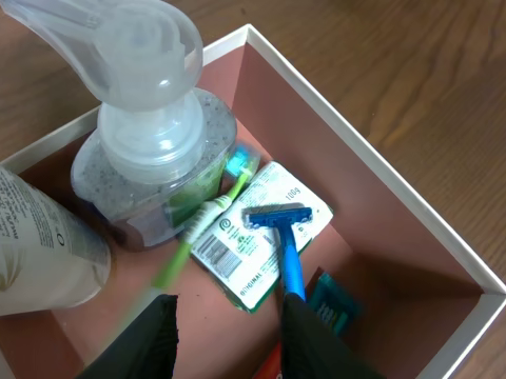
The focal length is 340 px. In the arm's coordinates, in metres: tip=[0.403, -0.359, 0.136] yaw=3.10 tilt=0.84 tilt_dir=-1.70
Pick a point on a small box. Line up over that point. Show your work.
Small box: pixel (430, 294)
Spot straight below the gripper: (195, 320)
Gap right in the image: about 0.133 m
Gap up in the image: about 0.016 m
Image right, in the arm's axes = (cos(yaw), sin(yaw)) = (cos(3.10), sin(3.10)) = (-0.999, 0.042)
Image up, in the arm's axes = (-sin(yaw), cos(yaw)) = (-0.042, -0.999)
Move = gap right * image right + gap up * image up = 0.133 * (-0.999, 0.042) + 0.016 * (-0.042, -0.999) = (-0.134, -0.010) m
Target = tip + move = (0.403, -0.359) + (-0.134, -0.010) = (0.269, -0.369) m
Length of the move = sqrt((-0.134)^2 + (-0.010)^2) = 0.134 m
Lined up before the move (within 0.02 m)? 0.134 >= 0.02, so no
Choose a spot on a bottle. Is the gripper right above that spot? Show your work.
Bottle: pixel (149, 163)
Spot straight below the gripper: (195, 320)
Gap right in the image: about -0.025 m
Gap up in the image: about 0.054 m
Image right, in the arm's axes = (cos(yaw), sin(yaw)) = (cos(3.10), sin(3.10)) = (-0.999, 0.042)
Image up, in the arm's axes = (-sin(yaw), cos(yaw)) = (-0.042, -0.999)
Move = gap right * image right + gap up * image up = -0.025 * (-0.999, 0.042) + 0.054 * (-0.042, -0.999) = (0.023, -0.055) m
Target = tip + move = (0.403, -0.359) + (0.023, -0.055) = (0.426, -0.414) m
Length of the move = sqrt(0.023^2 + (-0.055)^2) = 0.060 m
Lined up (within 0.02 m)? 0.060 >= 0.02, so no
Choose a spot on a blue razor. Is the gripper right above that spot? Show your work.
Blue razor: pixel (279, 220)
Spot straight below the gripper: (195, 320)
Gap right in the image: about 0.048 m
Gap up in the image: about 0.059 m
Image right, in the arm's axes = (cos(yaw), sin(yaw)) = (cos(3.10), sin(3.10)) = (-0.999, 0.042)
Image up, in the arm's axes = (-sin(yaw), cos(yaw)) = (-0.042, -0.999)
Move = gap right * image right + gap up * image up = 0.048 * (-0.999, 0.042) + 0.059 * (-0.042, -0.999) = (-0.050, -0.057) m
Target = tip + move = (0.403, -0.359) + (-0.050, -0.057) = (0.353, -0.416) m
Length of the move = sqrt((-0.050)^2 + (-0.057)^2) = 0.076 m
Lined up (within 0.02 m)? 0.076 >= 0.02, so no
